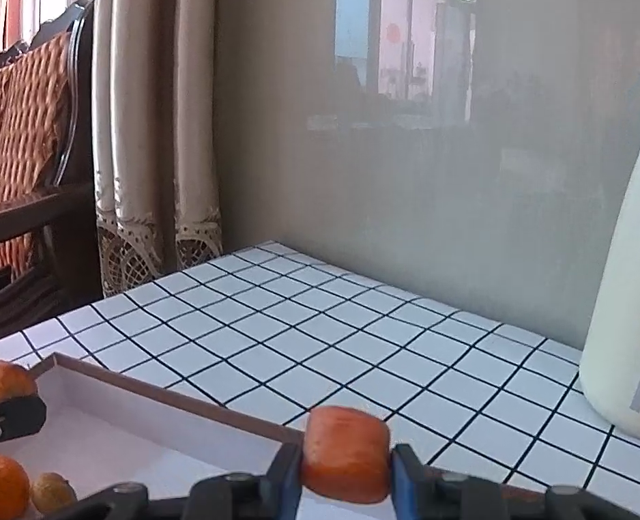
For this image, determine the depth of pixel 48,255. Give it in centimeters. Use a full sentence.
Pixel 48,255 is at a depth of 79.3 cm.
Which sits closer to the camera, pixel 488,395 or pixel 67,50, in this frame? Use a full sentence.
Between pixel 488,395 and pixel 67,50, the lens is nearest to pixel 488,395.
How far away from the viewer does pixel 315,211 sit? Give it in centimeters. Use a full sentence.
Pixel 315,211 appears at a camera distance of 64.9 cm.
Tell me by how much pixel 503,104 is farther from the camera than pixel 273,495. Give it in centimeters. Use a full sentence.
The front-to-back separation from pixel 273,495 back to pixel 503,104 is 36.1 cm.
